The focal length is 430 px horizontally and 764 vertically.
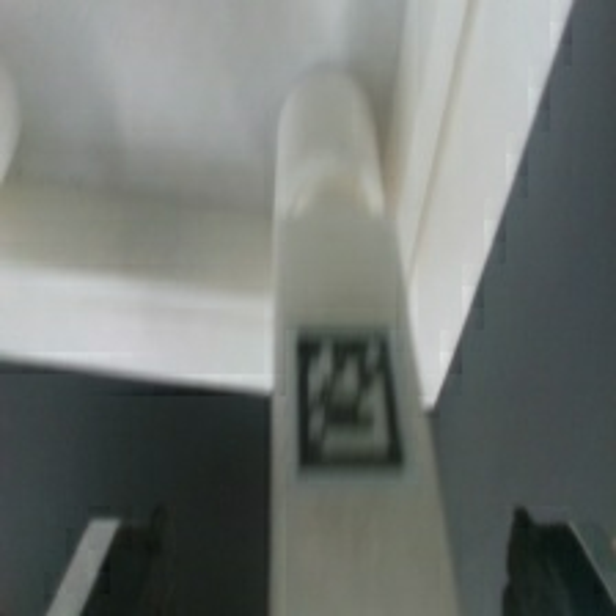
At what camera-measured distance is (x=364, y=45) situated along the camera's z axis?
134 millimetres

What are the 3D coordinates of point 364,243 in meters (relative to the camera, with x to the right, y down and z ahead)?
(0.013, -0.008, 0.108)

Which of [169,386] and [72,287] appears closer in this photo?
[72,287]

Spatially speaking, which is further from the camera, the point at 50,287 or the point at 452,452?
the point at 452,452

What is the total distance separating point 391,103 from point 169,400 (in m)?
0.134

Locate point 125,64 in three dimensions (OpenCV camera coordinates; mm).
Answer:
(-58, -42, 136)

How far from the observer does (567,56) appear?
0.453 ft

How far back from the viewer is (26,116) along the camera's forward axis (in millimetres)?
142

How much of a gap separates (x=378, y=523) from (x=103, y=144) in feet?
0.390

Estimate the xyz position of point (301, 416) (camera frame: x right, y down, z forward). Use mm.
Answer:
(-2, 13, 88)

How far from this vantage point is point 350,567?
0.077m

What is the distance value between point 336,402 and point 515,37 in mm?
67

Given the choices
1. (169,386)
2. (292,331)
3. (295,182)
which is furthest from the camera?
(169,386)

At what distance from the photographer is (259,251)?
15.1 cm

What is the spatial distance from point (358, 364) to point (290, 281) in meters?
0.021

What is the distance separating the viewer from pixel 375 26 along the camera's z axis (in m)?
0.131

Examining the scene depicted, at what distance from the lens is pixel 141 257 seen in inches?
5.63

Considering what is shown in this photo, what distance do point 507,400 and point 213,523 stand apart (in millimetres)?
167

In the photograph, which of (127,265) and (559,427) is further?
(559,427)

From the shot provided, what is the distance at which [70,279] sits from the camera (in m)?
0.138

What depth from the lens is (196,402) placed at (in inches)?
8.31

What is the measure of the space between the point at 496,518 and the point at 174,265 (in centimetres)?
20.5

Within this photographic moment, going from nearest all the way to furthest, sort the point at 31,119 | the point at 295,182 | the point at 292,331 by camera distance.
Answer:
1. the point at 292,331
2. the point at 295,182
3. the point at 31,119
